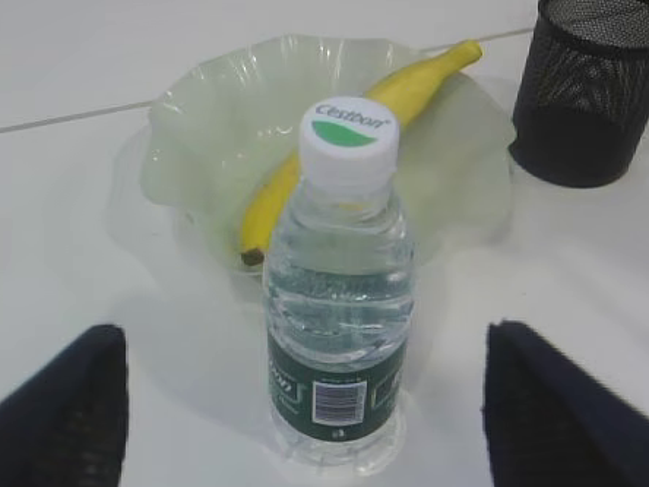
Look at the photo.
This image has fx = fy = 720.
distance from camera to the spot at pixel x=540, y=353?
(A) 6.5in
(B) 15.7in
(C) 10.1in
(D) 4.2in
(D)
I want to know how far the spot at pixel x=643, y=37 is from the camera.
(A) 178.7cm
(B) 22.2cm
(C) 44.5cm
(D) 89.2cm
(C)
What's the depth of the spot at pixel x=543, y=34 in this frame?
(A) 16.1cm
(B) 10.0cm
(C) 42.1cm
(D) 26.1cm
(C)
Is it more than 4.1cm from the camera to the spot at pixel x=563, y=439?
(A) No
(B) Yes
(B)
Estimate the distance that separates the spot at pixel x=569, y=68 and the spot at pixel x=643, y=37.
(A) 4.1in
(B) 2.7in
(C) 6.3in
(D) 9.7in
(B)
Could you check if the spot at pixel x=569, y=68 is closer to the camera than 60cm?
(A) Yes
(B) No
(A)
